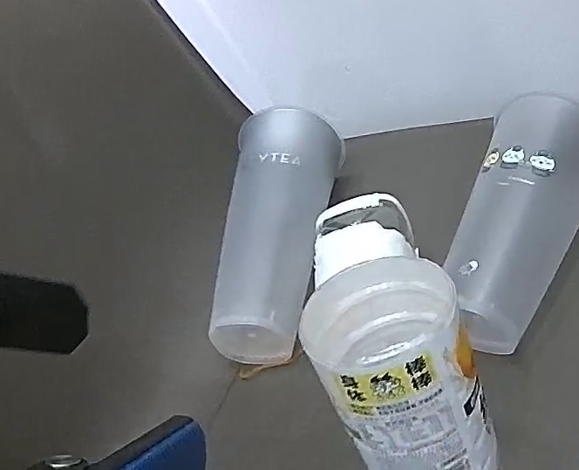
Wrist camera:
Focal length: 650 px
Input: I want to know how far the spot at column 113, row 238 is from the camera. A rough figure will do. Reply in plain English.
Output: Looking through the camera, the spot at column 113, row 238 is about 43 cm away.
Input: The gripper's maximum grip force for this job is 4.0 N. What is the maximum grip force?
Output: The maximum grip force is 4.0 N.
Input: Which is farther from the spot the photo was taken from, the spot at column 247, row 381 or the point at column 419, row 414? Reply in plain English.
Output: Of the spot at column 247, row 381 and the point at column 419, row 414, the camera is farther from the spot at column 247, row 381.
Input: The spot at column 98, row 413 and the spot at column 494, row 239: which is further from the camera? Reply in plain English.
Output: For the spot at column 98, row 413 versus the spot at column 494, row 239, the deeper object is the spot at column 98, row 413.
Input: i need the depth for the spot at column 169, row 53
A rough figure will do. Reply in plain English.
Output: The camera is separated from the spot at column 169, row 53 by 52 cm.
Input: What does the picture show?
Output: Two frosted cups and a large bottle with a white cap sit on a dark grey-brown surface near a white wall or panel, with parts of a gripper at the left edge.
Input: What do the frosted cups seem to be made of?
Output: Translucent plastic
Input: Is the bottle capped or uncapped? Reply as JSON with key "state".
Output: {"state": "capped"}
